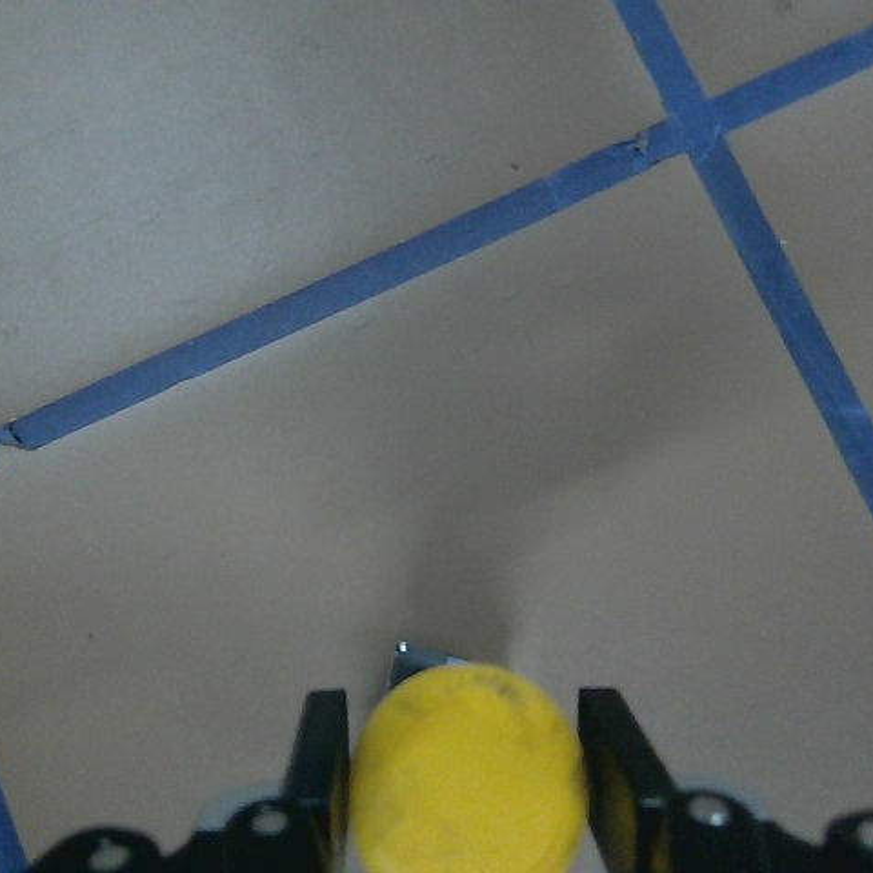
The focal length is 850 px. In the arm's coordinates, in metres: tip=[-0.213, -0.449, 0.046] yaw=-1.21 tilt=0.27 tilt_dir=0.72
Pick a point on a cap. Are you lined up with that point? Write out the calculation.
Cap: pixel (466, 772)
Spot straight below the gripper: (460, 741)
Offset right in the picture ≈ 0.001 m
Offset up in the picture ≈ -0.004 m
Picture right, in the arm's axes = (cos(yaw), sin(yaw)) = (cos(-1.21), sin(-1.21)) = (0.353, -0.936)
Picture up, in the arm's axes = (-sin(yaw), cos(yaw)) = (0.936, 0.353)
Move = offset right × picture right + offset up × picture up = 0.001 × (0.353, -0.936) + (-0.004) × (0.936, 0.353) = (-0.003, -0.002) m
Goal = tip + move = (-0.213, -0.449) + (-0.003, -0.002) = (-0.216, -0.451) m
Length of the move = √((-0.003)² + (-0.002)²) = 0.004 m
Lined up (within 0.02 m)? 0.004 < 0.02, so yes
